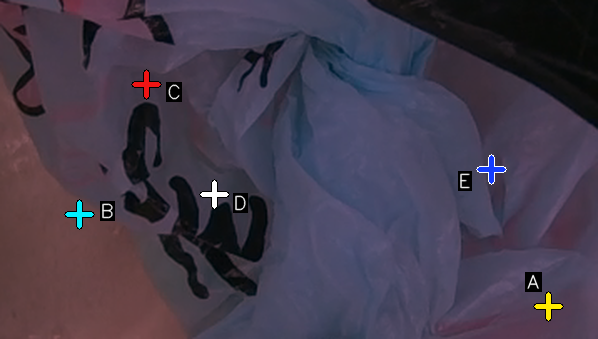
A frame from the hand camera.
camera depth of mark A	17 cm
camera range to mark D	17 cm
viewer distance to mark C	16 cm
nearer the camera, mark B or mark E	mark E
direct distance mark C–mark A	11 cm
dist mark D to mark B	12 cm
